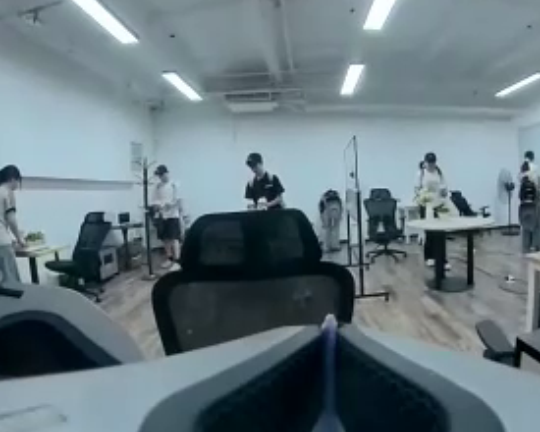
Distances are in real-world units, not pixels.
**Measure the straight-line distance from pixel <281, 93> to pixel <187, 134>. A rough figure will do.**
About 2.2 metres.

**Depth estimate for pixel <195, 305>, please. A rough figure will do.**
About 0.8 metres.

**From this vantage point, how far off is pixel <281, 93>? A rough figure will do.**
About 5.6 metres.

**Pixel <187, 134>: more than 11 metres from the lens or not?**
No.

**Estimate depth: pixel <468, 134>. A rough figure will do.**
About 5.1 metres.

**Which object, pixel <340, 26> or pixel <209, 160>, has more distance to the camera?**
Pixel <209, 160>.

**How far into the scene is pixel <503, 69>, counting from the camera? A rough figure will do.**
About 4.3 metres.

